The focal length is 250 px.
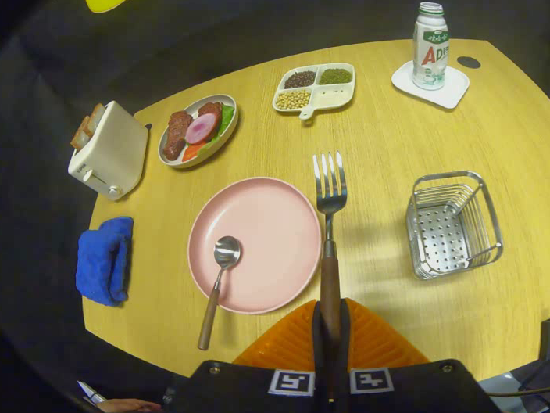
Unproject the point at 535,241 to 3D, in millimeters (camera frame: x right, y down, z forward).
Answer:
(320, 59, 183)

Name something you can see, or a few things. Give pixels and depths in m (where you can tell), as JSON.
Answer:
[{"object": "toaster", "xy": [108, 151]}, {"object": "spoon", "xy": [219, 278], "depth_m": 0.310}, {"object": "wire holder", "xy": [451, 225]}, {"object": "pink plate", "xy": [263, 223], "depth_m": 0.339}, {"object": "desk", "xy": [530, 168], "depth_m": 0.219}, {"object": "fork", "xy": [331, 270]}]

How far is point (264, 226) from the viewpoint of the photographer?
0.337m

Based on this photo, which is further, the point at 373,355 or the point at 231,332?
the point at 231,332

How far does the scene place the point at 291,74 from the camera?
0.456 metres

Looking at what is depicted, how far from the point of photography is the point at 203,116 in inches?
18.06

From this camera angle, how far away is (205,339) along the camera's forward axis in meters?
0.246

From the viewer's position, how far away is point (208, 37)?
18.35 inches

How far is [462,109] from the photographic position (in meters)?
0.301

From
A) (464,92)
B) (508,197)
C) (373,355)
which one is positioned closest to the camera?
(373,355)

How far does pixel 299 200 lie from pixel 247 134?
199mm

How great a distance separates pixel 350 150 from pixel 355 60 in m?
0.291

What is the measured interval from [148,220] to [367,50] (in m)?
0.628

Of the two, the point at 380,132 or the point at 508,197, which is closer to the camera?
the point at 508,197

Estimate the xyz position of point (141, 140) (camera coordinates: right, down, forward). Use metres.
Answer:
(-0.320, -0.164, 0.502)

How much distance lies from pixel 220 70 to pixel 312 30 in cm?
26.4

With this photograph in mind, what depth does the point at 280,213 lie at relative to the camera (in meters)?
0.335

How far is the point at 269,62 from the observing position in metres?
0.538
